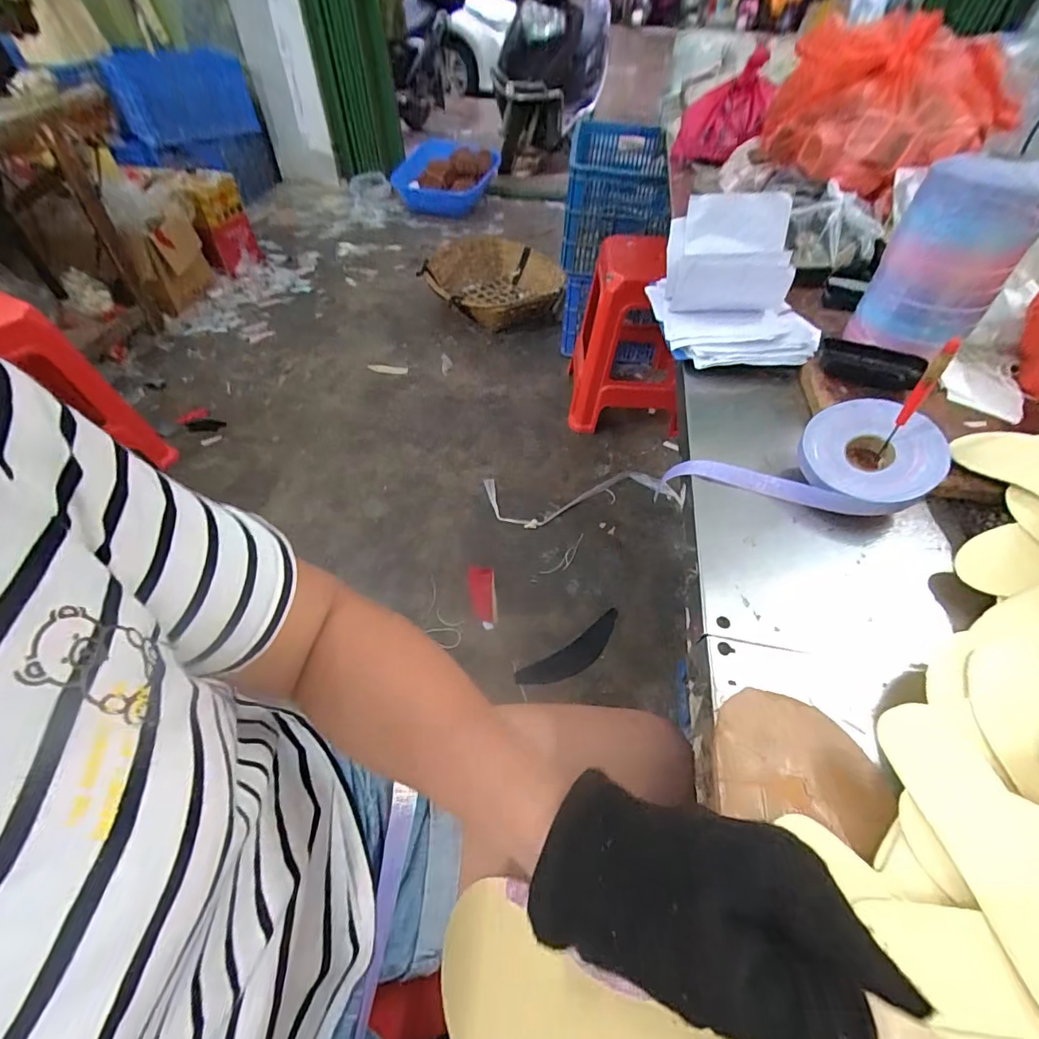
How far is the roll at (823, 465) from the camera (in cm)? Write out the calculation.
Edge pixels: (668, 470), (951, 468)
Real size across the line of sight ≈ 26.4 cm
Size in the image = √((951 − 668)² + (470 − 468)²) = 283 px
Focal length ≈ 480 px
Distance = focal length × real size ÷ size in the image = 480 × 26.4 ÷ 283 = 44.8 cm
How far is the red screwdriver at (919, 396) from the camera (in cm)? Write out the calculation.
Edge pixels: (956, 338), (879, 454)
Real size across the line of sight ≈ 12.2 cm
Size in the image = √((956 − 879)² + (454 − 338)²) = 139 px
Distance = focal length × real size ÷ size in the image = 480 × 12.2 ÷ 139 = 42.1 cm
